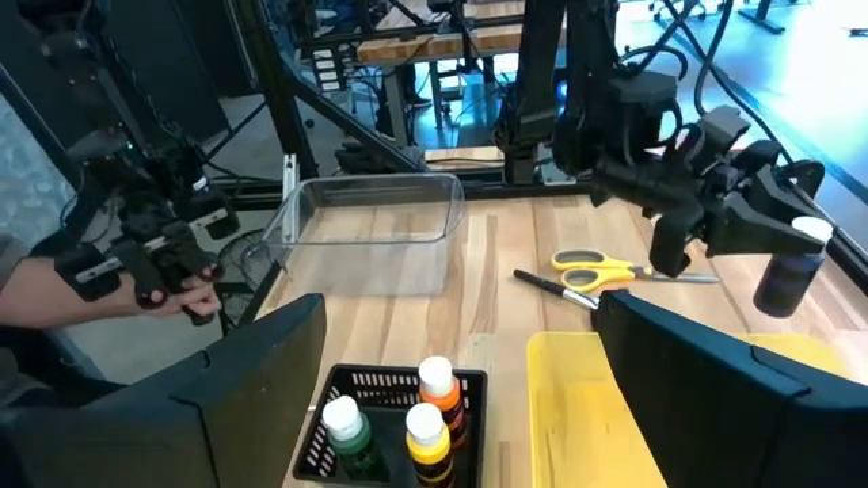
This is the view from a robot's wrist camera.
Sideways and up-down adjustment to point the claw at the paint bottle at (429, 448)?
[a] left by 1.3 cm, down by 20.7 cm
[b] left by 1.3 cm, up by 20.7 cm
a
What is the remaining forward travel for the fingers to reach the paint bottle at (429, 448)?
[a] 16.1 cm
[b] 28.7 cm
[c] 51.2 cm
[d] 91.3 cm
a
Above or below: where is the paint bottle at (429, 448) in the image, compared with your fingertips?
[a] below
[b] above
a
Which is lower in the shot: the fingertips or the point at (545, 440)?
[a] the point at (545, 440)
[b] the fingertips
a
